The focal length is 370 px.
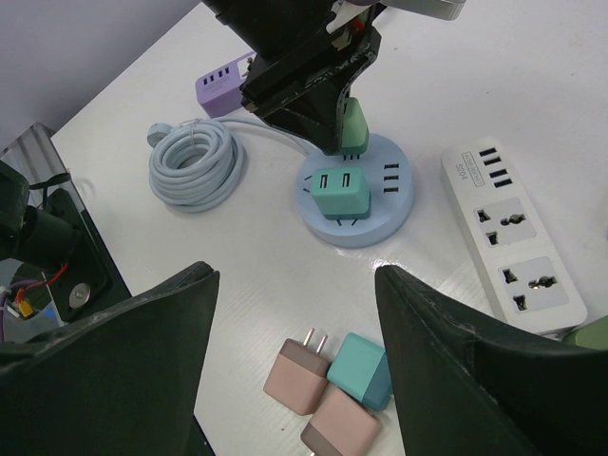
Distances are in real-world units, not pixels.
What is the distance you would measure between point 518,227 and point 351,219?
0.410ft

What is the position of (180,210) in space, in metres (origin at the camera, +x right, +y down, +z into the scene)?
(-0.139, -0.017, 0.426)

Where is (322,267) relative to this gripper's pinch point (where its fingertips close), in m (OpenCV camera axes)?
(0.022, 0.020, 0.192)

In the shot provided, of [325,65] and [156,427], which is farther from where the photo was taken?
[325,65]

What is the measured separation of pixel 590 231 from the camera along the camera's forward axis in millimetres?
279

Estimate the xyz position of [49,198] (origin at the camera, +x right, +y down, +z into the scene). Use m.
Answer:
(-0.351, -0.038, 0.515)

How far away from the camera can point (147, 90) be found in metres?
0.556

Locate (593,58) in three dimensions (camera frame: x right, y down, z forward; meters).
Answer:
(0.265, -0.151, 0.335)

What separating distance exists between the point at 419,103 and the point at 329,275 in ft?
0.652

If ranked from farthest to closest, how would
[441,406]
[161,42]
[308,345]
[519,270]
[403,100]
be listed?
[161,42] → [403,100] → [308,345] → [519,270] → [441,406]

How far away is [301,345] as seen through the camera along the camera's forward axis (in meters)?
0.299

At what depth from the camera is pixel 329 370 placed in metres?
0.279

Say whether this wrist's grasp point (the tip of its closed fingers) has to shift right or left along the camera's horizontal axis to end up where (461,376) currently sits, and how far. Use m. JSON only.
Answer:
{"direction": "right", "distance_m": 0.033}

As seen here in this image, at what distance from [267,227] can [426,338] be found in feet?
0.976

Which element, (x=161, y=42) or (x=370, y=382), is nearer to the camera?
(x=370, y=382)

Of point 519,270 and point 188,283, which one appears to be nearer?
point 188,283

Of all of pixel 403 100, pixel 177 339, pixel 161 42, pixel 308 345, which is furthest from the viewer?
pixel 161 42

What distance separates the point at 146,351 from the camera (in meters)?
0.084

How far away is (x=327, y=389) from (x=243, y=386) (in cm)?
7.9

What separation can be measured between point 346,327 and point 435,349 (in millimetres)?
234

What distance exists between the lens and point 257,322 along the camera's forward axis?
340mm

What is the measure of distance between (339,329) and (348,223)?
8.9cm

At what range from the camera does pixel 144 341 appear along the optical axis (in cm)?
8.3

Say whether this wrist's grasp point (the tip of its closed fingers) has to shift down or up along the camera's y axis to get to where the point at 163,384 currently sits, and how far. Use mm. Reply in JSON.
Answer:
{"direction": "down", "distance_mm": 22}

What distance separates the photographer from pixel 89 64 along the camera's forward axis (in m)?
0.613

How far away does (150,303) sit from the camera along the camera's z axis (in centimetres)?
9.6

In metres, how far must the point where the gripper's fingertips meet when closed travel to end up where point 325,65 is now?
0.139
